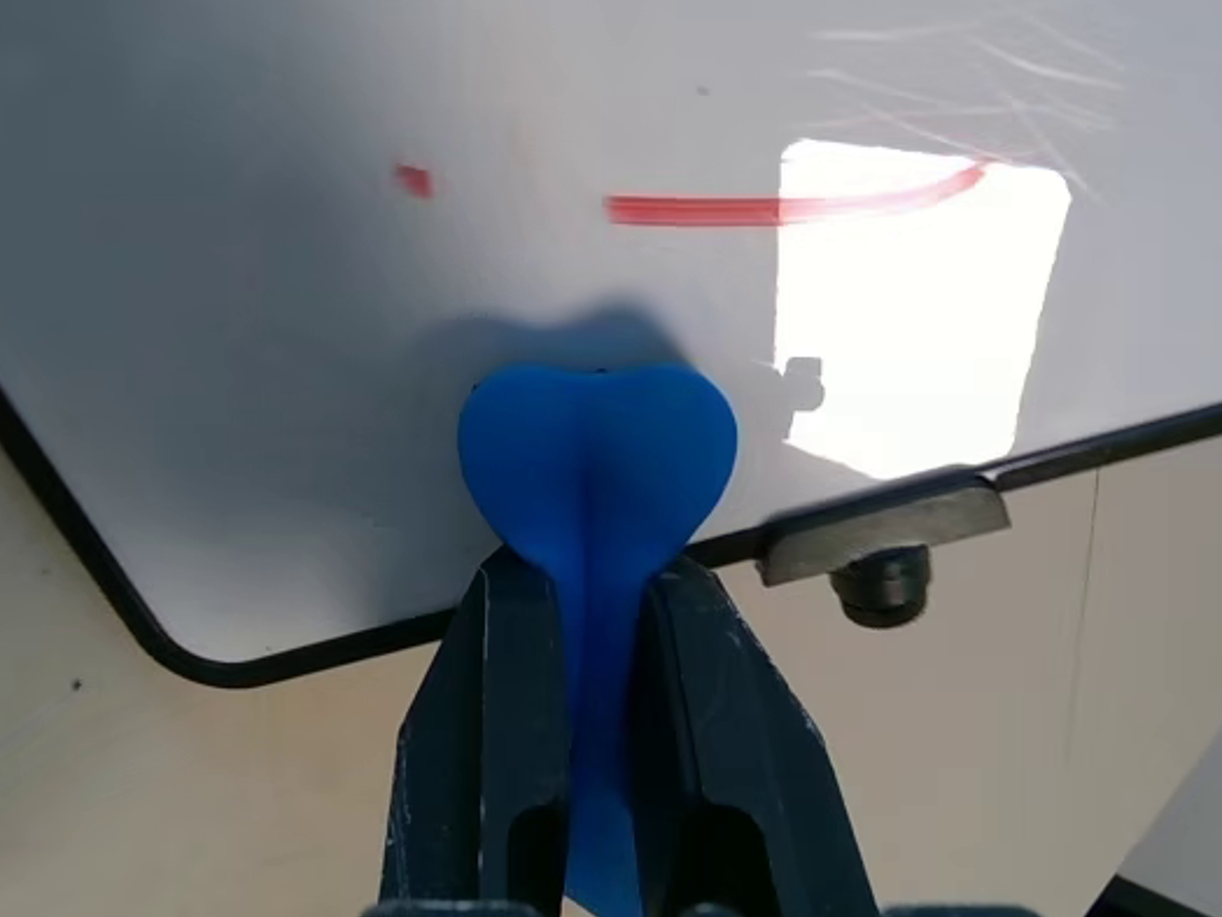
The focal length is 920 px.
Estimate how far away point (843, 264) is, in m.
0.123
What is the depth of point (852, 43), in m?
0.109
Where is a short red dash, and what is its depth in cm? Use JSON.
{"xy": [628, 208], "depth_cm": 11.6}
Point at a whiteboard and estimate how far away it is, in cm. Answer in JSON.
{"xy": [239, 201], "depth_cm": 11.1}
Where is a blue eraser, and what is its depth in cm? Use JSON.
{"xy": [598, 472], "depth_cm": 11.2}
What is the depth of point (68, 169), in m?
0.107
